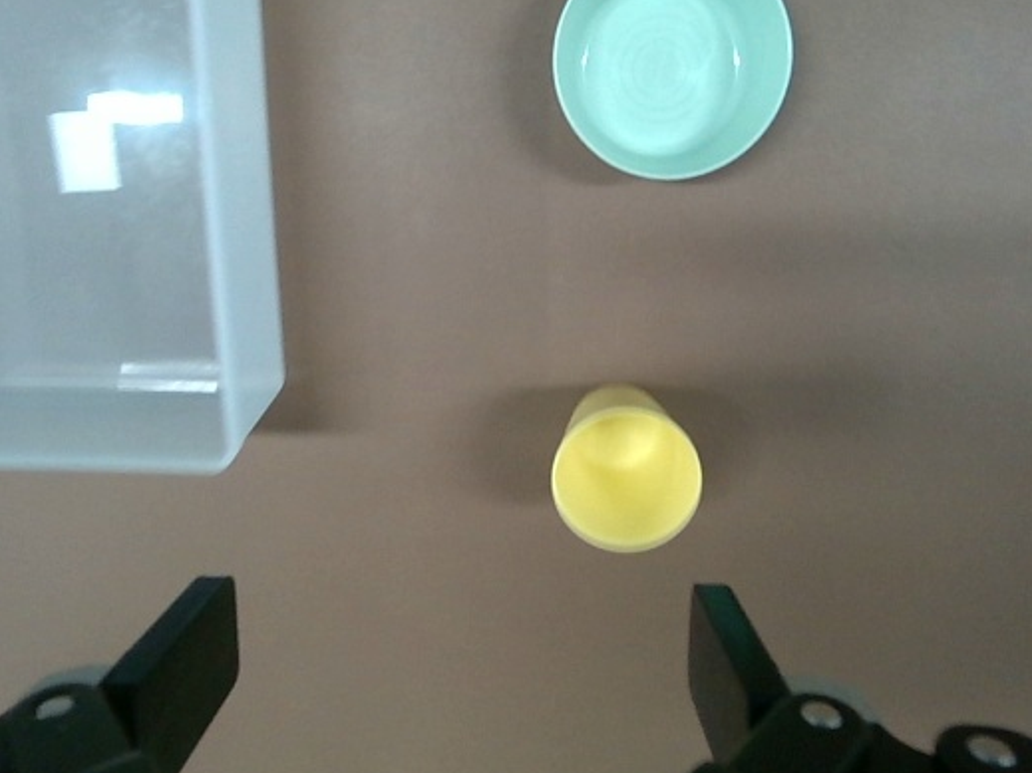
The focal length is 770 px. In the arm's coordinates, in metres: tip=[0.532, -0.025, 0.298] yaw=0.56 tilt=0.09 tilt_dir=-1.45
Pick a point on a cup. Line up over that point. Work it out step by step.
Cup: pixel (625, 475)
Where the gripper would land: (516, 350)
Offset right in the image ≈ 0.065 m
Offset up in the image ≈ -0.076 m
Image right, in the arm's axes = (cos(yaw), sin(yaw)) = (cos(0.56), sin(0.56)) = (0.847, 0.531)
Image up, in the arm's axes = (-sin(yaw), cos(yaw)) = (-0.531, 0.847)
Move = offset right × image right + offset up × image up = 0.065 × (0.847, 0.531) + (-0.076) × (-0.531, 0.847) = (0.095, -0.030) m
New position = tip + move = (0.532, -0.025) + (0.095, -0.030) = (0.627, -0.055) m
Length of the move = √(0.095² + (-0.030)²) = 0.100 m
Lined up already (within 0.02 m)? 0.100 ≥ 0.02, so no
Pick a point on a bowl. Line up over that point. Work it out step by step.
Bowl: pixel (673, 56)
Where the gripper would land: (516, 350)
Offset right in the image ≈ 0.090 m
Offset up in the image ≈ 0.166 m
Image right, in the arm's axes = (cos(yaw), sin(yaw)) = (cos(0.56), sin(0.56)) = (0.847, 0.531)
Image up, in the arm's axes = (-sin(yaw), cos(yaw)) = (-0.531, 0.847)
Move = offset right × image right + offset up × image up = 0.090 × (0.847, 0.531) + 0.166 × (-0.531, 0.847) = (-0.012, 0.188) m
New position = tip + move = (0.532, -0.025) + (-0.012, 0.188) = (0.520, 0.163) m
Length of the move = √((-0.012)² + 0.188²) = 0.188 m
Lined up already (within 0.02 m)? 0.188 ≥ 0.02, so no
